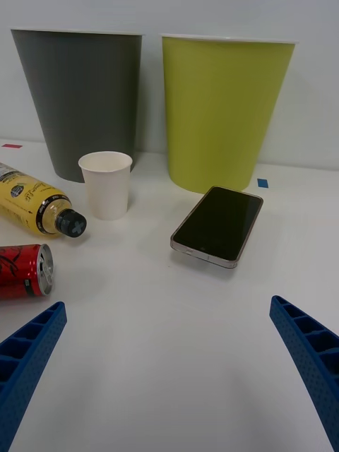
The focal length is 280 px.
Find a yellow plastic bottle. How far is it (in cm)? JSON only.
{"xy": [34, 206], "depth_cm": 33.3}
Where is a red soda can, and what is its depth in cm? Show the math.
Position in the image: (22, 270)
Edge pixels: (26, 245), (26, 296)
Apparent size = 296 − 245 = 51 px
Real size ≈ 4.9 cm
Depth = focal length × real size / apparent size = 280 × 4.9 / 51 = 26.9 cm
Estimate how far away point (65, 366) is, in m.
0.228
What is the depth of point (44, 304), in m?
0.279
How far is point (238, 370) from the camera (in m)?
0.232
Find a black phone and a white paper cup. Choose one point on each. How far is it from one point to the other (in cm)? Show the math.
Black phone: pixel (217, 225), depth ≈ 34.1 cm
White paper cup: pixel (106, 183), depth ≈ 36.3 cm
Difference across the image ≈ 15.1 cm
Depth difference = 36.3 − 34.1 = 2.2 cm
Distance = √(difference across the image² + depth difference²) = √(15.1² + 2.2²) = 15.3 cm
